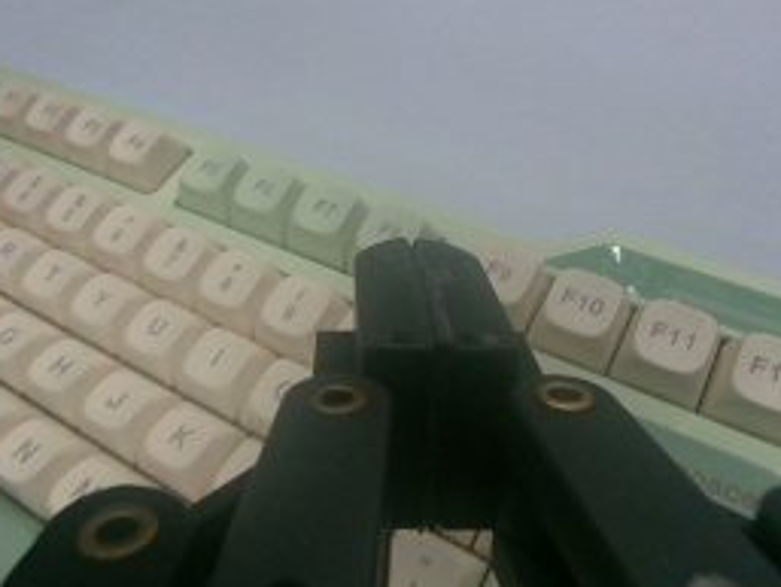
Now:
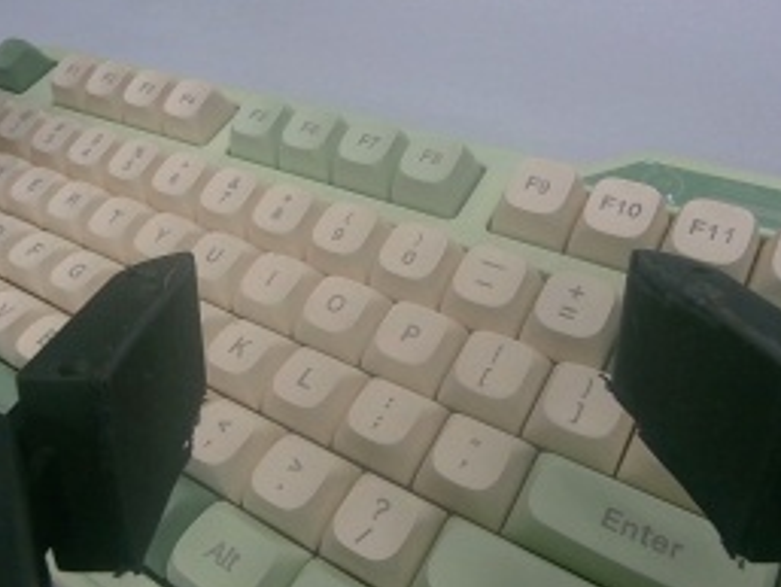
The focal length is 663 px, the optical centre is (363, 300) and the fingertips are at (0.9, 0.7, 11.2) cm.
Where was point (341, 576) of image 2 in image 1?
out of view
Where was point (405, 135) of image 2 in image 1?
[364, 203]
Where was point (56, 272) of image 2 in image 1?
out of view
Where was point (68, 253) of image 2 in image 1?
[0, 314]
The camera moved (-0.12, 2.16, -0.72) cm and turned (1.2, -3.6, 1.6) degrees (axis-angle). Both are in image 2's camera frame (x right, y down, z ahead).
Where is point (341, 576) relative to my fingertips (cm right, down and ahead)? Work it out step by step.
Same point in image 1: out of view, so can't triangulate
Depth ≈ 11.2 cm
Right of the camera = (x - centre x) · depth / focal length = (341 - 363) · 11.2 / 663 = -0.4 cm
Down from the camera = (y - centre y) · depth / focal length = (576 - 300) · 11.2 / 663 = 4.7 cm
Offset = (right, down, depth) - fingertips = (-0.4, 4.7, 11.2) - (0.9, 0.7, 11.2) = (-1.3, 4.0, 0.0) cm
If I closed now, would that point be between the fingertips? no
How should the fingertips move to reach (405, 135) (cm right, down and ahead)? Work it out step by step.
Same point in image 1: (364, 203)
Lens distortion: small
With the camera's turn undone = (364, 203) rotated by (-1.2, 3.6, -1.6) degrees = (403, 216)
Disparity in y = 216 - 135 = 81 px
Pixels from centre = 216 - 300 = -84 px
Depth = (focal length · move down - pixels from centre · move ahead) / disparity = (663 · 2.16 - (-84) · (-0.72)) / 81 = (1432.08 - 60.48) / 81 = 1371.6 / 81 = 16.9 cm
Right of the camera = (x - centre x) · depth / focal length = (405 - 363) · 16.9 / 663 = 1.1 cm
Down from the camera = (y - centre y) · depth / focal length = (135 - 300) · 16.9 / 663 = -4.2 cm
Offset = (right, down, depth) - fingertips = (1.1, -4.2, 16.9) - (0.9, 0.7, 11.2) = (0.2, -4.9, 5.7) cm
If I closed now, would that point be between the fingertips? no
